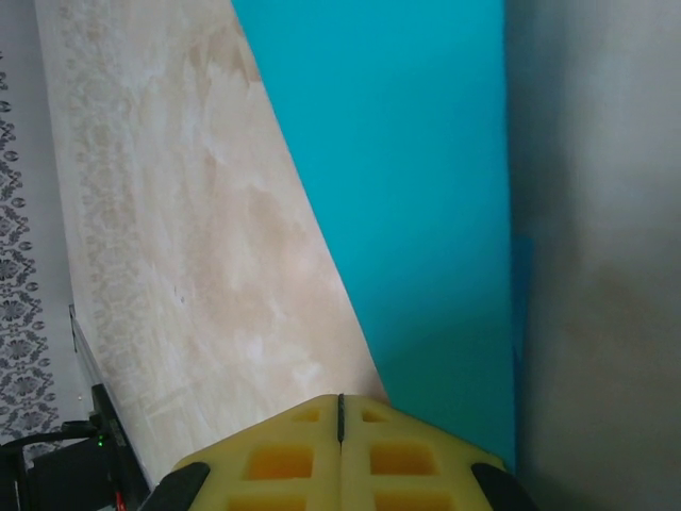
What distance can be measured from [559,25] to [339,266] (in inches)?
2.23

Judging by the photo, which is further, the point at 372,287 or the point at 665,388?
the point at 372,287

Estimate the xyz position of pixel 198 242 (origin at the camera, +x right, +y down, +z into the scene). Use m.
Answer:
(-0.056, -0.007, 0.165)

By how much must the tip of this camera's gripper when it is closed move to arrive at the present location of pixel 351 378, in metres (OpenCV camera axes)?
(0.002, -0.007, 0.006)

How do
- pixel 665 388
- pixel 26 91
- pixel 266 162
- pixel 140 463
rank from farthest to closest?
pixel 26 91, pixel 140 463, pixel 266 162, pixel 665 388

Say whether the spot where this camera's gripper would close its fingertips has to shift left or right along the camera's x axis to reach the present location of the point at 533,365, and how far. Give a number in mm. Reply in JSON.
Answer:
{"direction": "right", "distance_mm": 29}

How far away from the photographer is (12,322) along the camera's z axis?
0.570 meters

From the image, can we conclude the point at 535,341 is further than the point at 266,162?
No

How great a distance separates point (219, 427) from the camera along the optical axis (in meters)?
0.175

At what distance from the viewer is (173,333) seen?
211 mm

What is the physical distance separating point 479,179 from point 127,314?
0.959 ft

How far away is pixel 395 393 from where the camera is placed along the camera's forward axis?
8.3 cm

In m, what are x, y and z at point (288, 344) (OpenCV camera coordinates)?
(-0.015, 0.024, 0.121)

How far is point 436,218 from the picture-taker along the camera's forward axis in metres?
0.070

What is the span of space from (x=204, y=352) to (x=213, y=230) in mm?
57

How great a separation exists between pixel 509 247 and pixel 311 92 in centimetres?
5.2

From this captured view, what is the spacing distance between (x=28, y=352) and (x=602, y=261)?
733mm

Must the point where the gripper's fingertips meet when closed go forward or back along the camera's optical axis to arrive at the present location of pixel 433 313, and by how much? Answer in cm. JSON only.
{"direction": "back", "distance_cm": 2.0}

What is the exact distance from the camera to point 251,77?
4.56 inches

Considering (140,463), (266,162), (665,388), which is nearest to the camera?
(665,388)

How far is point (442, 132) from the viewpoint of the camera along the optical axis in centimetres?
6.7

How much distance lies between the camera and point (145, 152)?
8.17 inches

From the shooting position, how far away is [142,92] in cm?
19.8

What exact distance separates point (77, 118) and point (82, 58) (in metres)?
0.068

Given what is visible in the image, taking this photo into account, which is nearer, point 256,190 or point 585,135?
point 585,135

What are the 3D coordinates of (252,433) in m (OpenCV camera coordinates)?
(-0.015, 0.030, 0.072)

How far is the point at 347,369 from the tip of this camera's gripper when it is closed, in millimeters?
11
